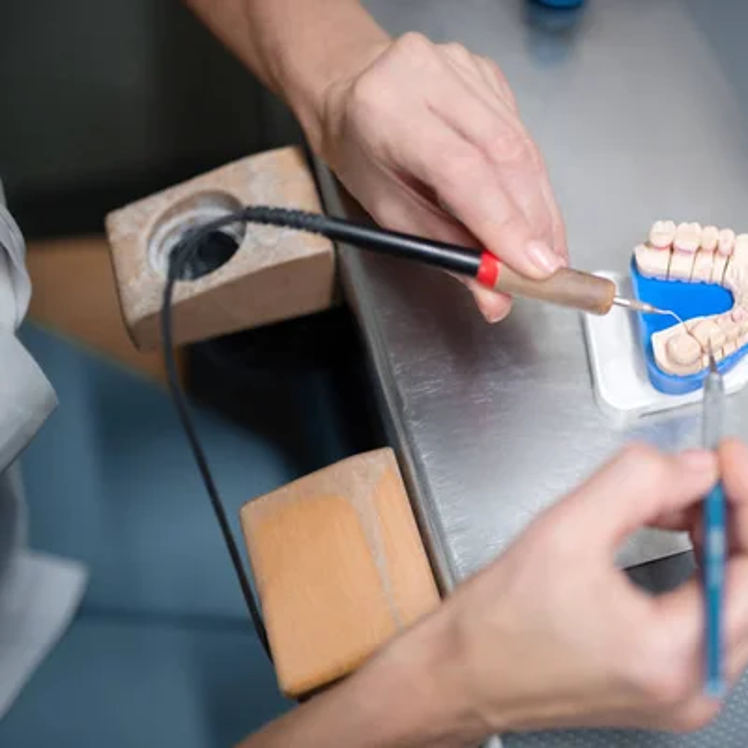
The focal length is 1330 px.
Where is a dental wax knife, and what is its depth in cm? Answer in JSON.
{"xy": [460, 262], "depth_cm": 47.9}
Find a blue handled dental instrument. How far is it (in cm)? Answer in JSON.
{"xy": [713, 533], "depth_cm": 40.4}
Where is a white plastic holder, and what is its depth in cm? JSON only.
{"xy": [631, 365], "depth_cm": 52.5}
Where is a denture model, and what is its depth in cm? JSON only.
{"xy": [702, 300], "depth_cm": 51.3}
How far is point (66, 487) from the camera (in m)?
0.618
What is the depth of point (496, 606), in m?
0.403
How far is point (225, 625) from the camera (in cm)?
61.3
